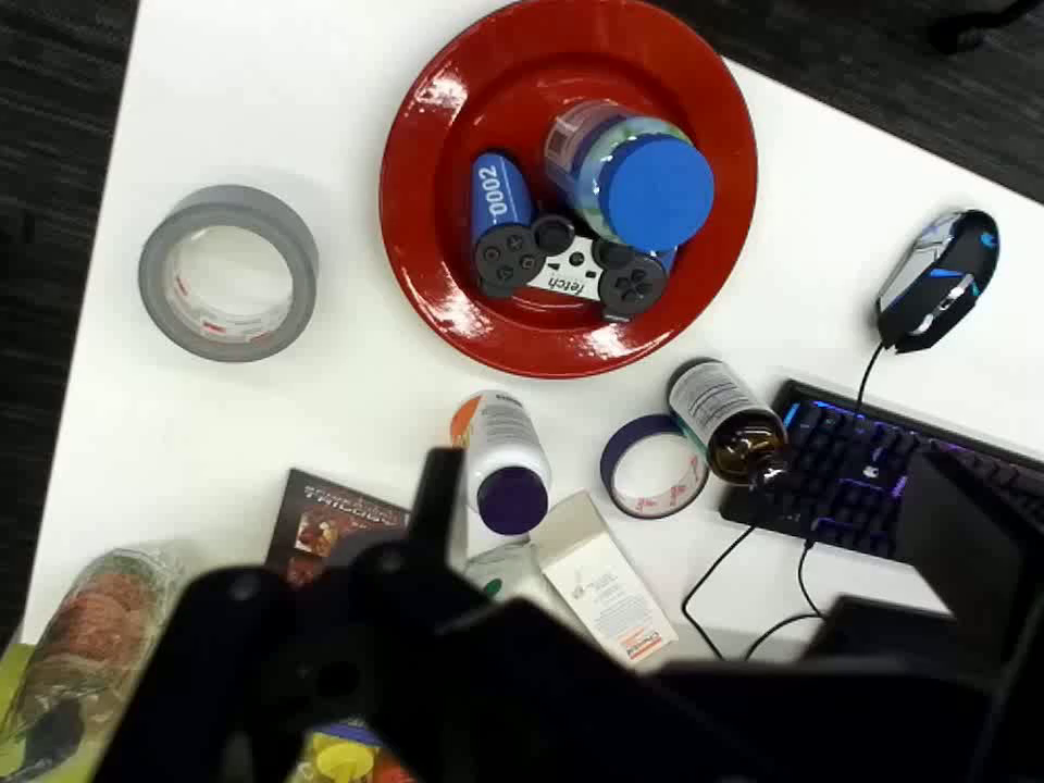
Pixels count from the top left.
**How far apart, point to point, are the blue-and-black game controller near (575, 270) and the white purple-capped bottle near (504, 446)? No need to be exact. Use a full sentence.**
The estimated distance from the white purple-capped bottle near (504, 446) to the blue-and-black game controller near (575, 270) is 0.13 metres.

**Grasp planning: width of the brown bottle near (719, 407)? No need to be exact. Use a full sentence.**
The span of the brown bottle near (719, 407) from edge to edge is 0.05 metres.

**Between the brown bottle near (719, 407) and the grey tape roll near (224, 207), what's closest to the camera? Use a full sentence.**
Between the grey tape roll near (224, 207) and the brown bottle near (719, 407), the nearer to the camera turns out to be the grey tape roll.

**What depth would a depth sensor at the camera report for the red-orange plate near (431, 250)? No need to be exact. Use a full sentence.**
The red-orange plate near (431, 250) is at a depth of 0.53 metres.

